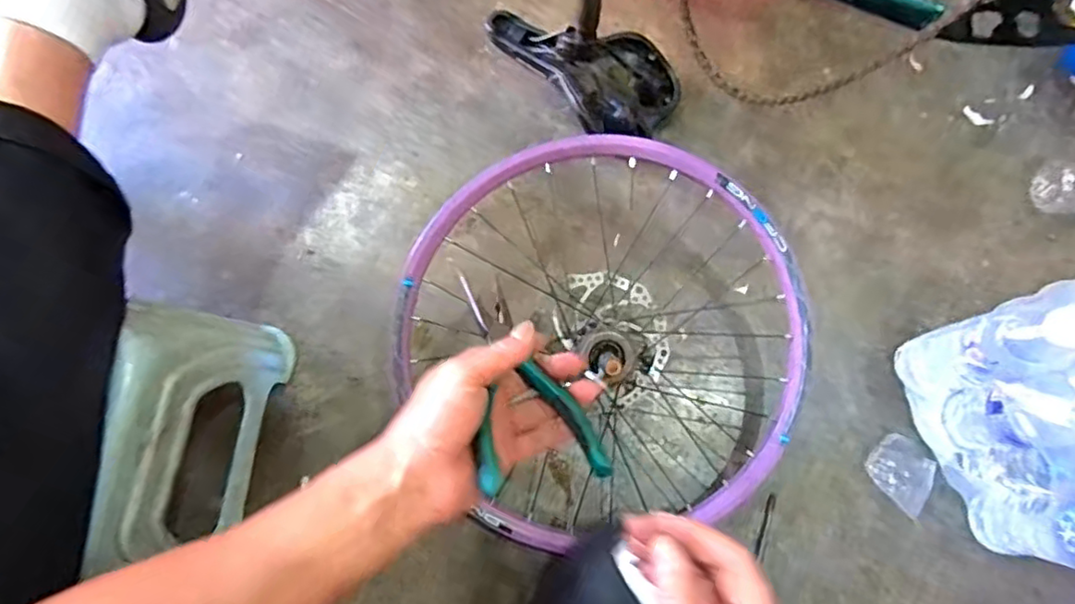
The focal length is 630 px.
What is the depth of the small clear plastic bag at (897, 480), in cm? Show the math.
Opposite edges: (873, 447), (927, 499)
True size ~ 8.2 cm
Apparent size = sqrt((927 - 873)**2 + (499 - 447)**2) = 75 px
Distance from the camera = focal length * true size / apparent size = 630 * 8.2 / 75 = 68.9 cm
